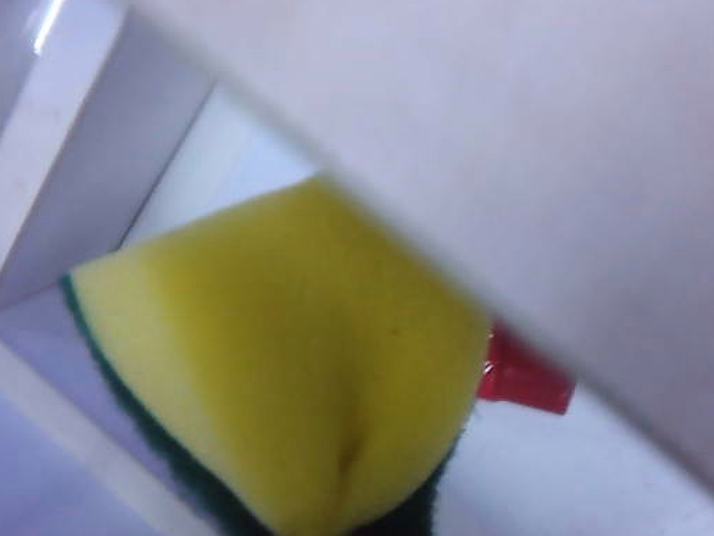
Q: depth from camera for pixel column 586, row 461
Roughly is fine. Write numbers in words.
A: Two hundred thirty-two millimetres
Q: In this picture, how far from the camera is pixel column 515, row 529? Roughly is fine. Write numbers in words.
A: Two hundred fifty-one millimetres
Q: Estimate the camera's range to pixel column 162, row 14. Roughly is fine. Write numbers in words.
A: Fifty-eight millimetres
